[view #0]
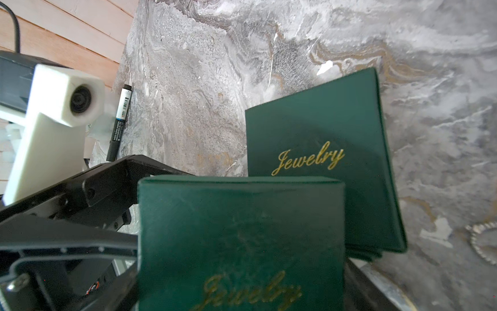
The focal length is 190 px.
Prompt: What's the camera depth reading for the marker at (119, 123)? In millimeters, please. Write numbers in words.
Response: three hundred seventy millimetres

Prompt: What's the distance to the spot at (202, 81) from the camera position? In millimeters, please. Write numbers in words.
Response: two hundred forty-two millimetres

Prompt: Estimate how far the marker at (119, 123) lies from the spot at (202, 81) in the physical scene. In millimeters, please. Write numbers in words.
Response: two hundred thirty-five millimetres

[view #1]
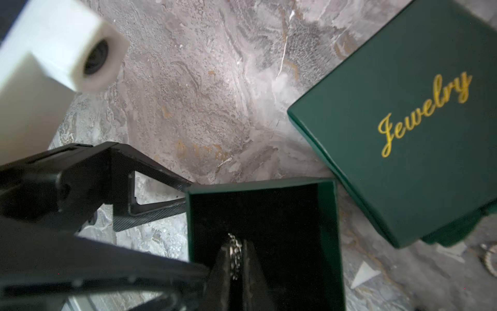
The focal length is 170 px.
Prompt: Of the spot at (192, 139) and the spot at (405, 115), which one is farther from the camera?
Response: the spot at (192, 139)

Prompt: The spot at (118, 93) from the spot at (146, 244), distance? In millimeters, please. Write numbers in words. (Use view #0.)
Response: four hundred fifty-four millimetres

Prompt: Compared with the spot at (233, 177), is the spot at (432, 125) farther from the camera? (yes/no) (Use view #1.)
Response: no

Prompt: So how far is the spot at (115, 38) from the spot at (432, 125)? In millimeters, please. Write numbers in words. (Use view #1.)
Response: one hundred fifty-one millimetres

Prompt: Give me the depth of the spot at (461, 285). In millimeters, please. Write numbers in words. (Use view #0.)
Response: one hundred millimetres

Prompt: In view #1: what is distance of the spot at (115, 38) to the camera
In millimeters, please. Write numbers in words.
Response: eighty-two millimetres

